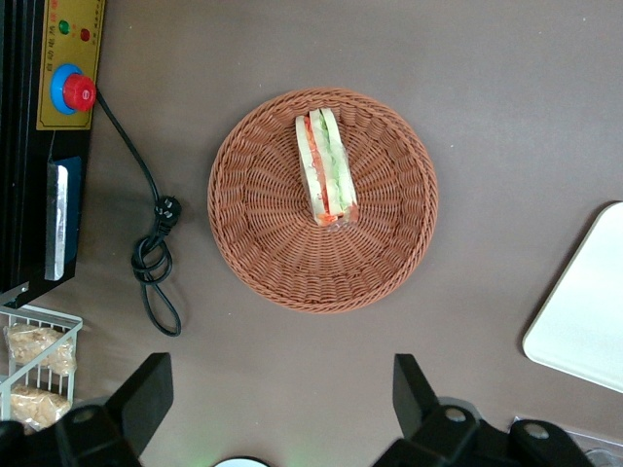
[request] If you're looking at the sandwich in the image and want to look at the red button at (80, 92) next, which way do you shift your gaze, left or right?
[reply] left
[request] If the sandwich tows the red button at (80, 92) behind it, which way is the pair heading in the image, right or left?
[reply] right
